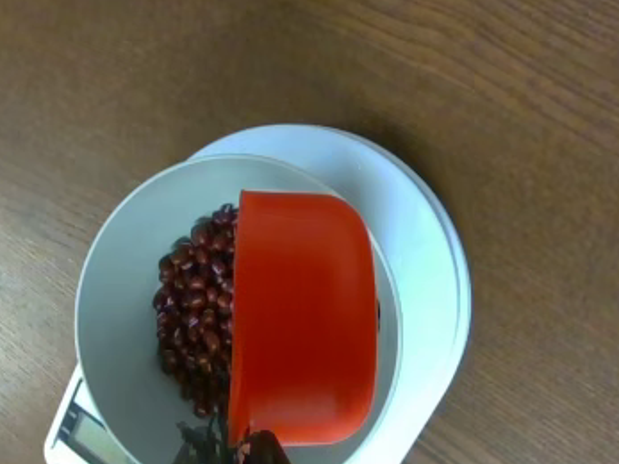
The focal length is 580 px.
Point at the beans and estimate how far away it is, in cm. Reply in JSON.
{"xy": [195, 313], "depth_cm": 24.1}
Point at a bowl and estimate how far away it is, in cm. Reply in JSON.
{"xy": [113, 313], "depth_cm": 23.0}
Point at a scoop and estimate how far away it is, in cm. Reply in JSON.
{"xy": [298, 314], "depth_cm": 11.6}
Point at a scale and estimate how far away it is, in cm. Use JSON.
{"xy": [425, 313], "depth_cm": 22.1}
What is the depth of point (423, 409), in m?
0.24
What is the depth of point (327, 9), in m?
0.28
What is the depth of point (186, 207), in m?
0.23
